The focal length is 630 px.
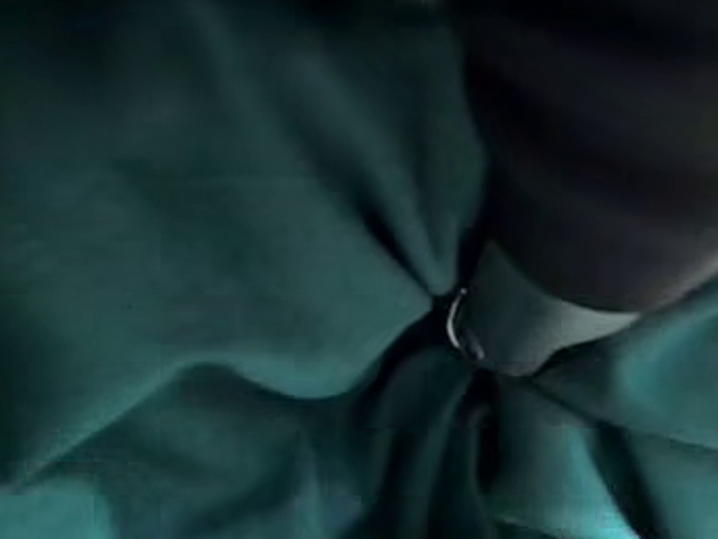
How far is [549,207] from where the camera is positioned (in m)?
0.092

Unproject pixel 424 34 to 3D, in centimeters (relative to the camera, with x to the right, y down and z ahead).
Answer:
(0.9, -3.3, 9.1)

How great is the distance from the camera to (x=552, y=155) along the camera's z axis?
0.284 ft

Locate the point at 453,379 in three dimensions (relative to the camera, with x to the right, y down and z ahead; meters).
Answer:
(0.018, 0.021, 0.123)

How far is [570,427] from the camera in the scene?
118 millimetres

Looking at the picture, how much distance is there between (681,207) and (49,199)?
84 mm

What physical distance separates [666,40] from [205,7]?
5.5 cm

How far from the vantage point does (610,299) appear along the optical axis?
0.322ft

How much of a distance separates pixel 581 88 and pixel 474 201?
23mm

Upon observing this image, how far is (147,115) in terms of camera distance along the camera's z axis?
8.2 cm

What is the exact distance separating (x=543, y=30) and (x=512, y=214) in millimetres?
28

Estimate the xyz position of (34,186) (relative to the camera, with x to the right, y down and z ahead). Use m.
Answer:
(-0.043, -0.011, 0.081)

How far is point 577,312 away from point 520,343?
1.2cm

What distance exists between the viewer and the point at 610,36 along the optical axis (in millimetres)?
71

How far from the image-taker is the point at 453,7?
0.079m

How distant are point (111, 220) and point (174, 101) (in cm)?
1.8

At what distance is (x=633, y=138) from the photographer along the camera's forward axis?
0.262 feet

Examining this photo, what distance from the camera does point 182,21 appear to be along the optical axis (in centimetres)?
8.2
